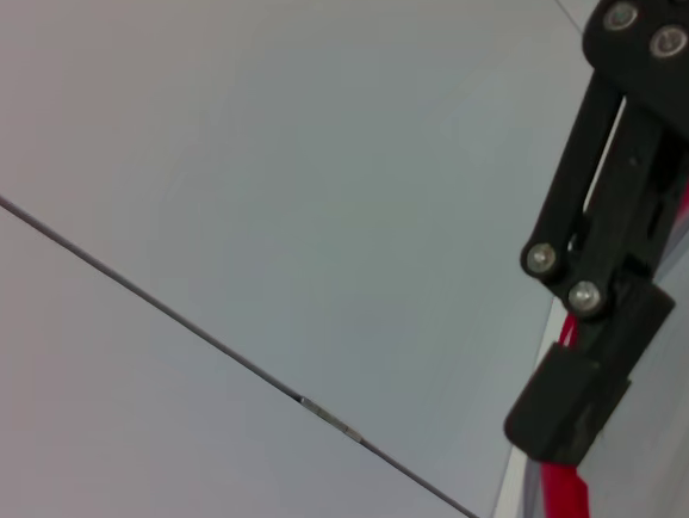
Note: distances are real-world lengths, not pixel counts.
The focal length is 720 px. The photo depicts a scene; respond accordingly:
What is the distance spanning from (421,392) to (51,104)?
0.250 m

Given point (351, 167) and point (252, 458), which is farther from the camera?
point (351, 167)

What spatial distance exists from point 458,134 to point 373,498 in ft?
0.748

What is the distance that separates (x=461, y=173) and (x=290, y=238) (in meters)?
0.140

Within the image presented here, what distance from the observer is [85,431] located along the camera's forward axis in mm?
308

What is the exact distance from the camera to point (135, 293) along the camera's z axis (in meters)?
0.327

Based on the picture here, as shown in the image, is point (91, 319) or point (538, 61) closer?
point (91, 319)

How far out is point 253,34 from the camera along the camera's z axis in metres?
0.378

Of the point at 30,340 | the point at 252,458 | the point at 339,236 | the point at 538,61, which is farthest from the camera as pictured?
the point at 538,61

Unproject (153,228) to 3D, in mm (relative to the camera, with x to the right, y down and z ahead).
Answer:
(-88, -14, 335)

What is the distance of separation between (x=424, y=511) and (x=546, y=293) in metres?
0.175

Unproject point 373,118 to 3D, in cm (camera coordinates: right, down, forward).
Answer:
(1.7, -8.2, 42.3)

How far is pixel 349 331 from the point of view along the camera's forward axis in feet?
1.305

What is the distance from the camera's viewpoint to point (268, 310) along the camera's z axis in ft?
1.208

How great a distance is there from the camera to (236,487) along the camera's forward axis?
0.348 metres

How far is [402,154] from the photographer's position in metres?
0.434

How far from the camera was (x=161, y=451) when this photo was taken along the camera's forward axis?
32.7 centimetres

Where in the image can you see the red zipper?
(566, 498)
